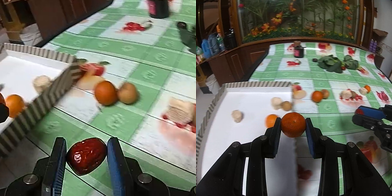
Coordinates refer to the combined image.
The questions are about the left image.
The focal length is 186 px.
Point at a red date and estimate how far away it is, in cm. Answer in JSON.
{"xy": [86, 159], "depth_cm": 11.1}
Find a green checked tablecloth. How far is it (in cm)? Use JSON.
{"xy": [157, 66], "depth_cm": 27.6}
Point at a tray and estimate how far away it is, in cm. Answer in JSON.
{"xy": [34, 114], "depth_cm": 23.9}
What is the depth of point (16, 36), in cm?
211.6
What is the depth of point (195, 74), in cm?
24.2
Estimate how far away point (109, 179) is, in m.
0.170
